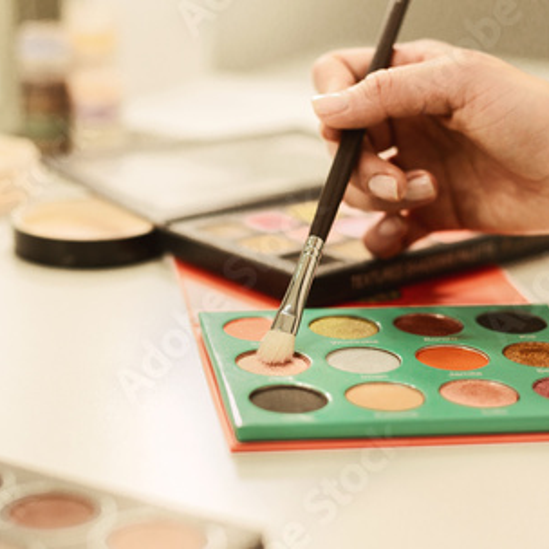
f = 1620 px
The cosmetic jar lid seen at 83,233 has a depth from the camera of 67.7 centimeters.
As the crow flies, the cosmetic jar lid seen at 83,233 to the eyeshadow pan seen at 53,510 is 22.7 centimeters.
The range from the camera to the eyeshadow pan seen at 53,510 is 46.6 centimeters.
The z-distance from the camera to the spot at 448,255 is 63.3 centimeters.
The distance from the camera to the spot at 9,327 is 58.8 centimeters.
